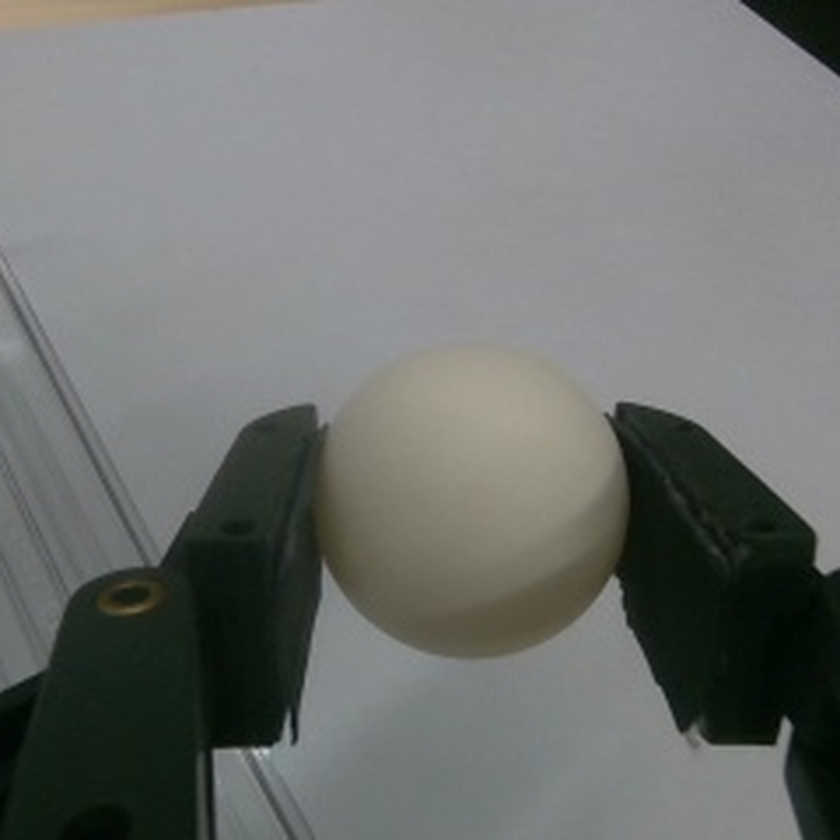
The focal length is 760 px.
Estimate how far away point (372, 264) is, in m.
0.29
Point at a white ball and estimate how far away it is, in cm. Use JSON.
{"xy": [470, 498], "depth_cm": 7.1}
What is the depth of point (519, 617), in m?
0.08
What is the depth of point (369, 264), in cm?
29.3
